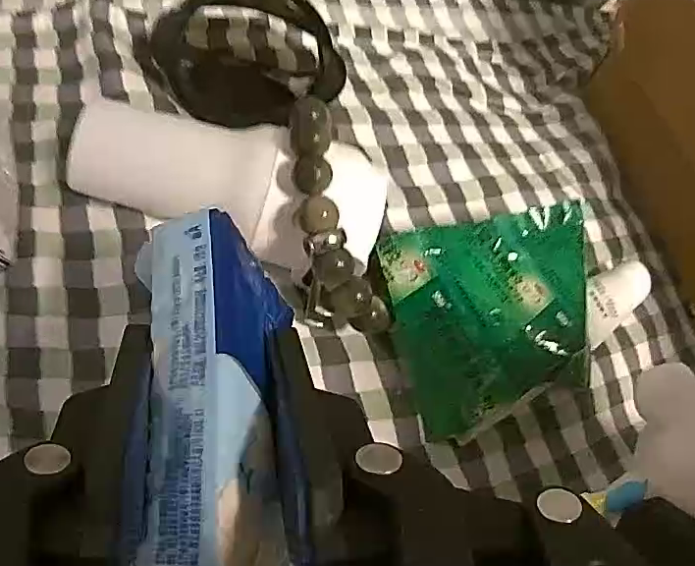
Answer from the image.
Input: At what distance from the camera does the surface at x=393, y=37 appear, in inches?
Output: Around 11.3 inches.
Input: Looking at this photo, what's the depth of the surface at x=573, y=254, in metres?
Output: Close to 0.198 metres.
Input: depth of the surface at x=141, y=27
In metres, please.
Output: Approximately 0.227 metres.
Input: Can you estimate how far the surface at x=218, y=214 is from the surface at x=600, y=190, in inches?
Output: Around 8.5 inches.
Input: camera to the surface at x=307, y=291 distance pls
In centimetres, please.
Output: The surface at x=307, y=291 sits about 18.4 centimetres away.
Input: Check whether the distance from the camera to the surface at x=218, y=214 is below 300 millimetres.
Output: Yep.
